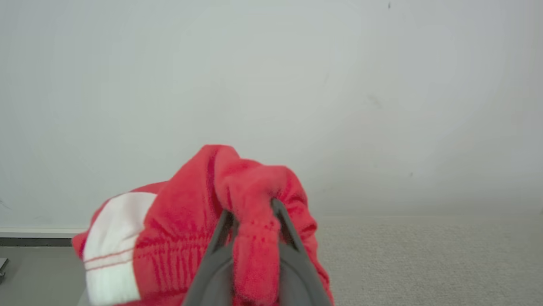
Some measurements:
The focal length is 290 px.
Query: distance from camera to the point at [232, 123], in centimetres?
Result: It's about 58.4 centimetres away.
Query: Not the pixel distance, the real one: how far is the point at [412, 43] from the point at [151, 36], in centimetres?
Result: Around 44.6 centimetres.
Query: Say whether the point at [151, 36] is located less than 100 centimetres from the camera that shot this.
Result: Yes
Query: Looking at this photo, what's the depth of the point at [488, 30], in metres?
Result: That's 0.521 metres.
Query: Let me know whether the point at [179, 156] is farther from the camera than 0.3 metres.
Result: Yes
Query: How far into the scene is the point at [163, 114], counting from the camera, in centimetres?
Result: Roughly 56.1 centimetres.
